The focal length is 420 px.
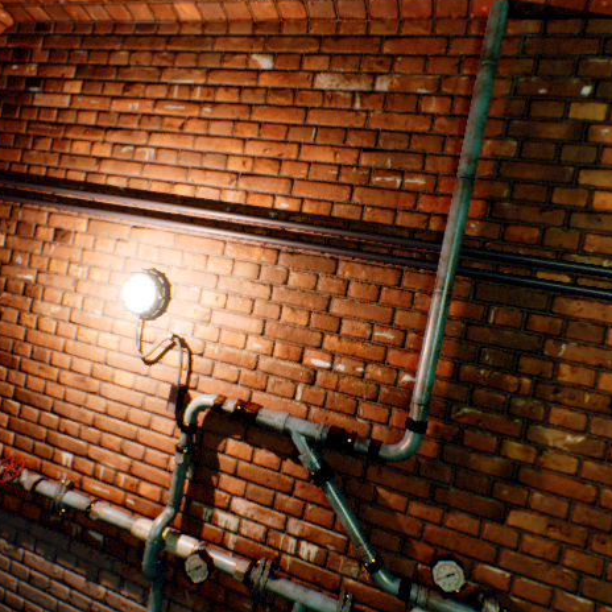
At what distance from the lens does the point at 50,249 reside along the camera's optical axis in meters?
2.65

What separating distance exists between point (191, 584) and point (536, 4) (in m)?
3.19

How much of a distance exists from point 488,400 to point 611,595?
867mm

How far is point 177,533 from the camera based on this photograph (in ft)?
7.17

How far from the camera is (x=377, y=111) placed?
6.68 ft

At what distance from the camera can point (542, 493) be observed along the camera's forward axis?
68.0 inches

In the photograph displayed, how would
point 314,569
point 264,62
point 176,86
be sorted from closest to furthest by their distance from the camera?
point 314,569 → point 264,62 → point 176,86

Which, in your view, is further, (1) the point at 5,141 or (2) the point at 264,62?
(1) the point at 5,141

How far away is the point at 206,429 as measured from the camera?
224cm

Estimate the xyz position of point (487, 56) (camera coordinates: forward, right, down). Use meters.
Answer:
(1.79, 0.78, -1.08)

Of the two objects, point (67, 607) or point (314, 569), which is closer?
point (314, 569)

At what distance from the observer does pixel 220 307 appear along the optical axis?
7.39 ft

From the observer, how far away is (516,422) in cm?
177

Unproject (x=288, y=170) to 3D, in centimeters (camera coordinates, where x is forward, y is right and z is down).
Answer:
(217, -9, -69)

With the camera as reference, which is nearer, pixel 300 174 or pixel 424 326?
pixel 424 326

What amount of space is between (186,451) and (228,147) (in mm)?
1608

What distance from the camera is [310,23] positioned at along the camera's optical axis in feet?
7.13

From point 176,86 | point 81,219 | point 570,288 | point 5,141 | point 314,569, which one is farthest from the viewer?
point 5,141

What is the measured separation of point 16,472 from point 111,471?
0.54 meters

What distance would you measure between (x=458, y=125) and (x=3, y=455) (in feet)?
10.5

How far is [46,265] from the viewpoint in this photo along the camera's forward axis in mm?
2649

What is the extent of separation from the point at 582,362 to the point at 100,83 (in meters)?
2.98

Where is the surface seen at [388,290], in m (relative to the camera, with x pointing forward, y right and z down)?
(1.97, 0.39, -0.07)
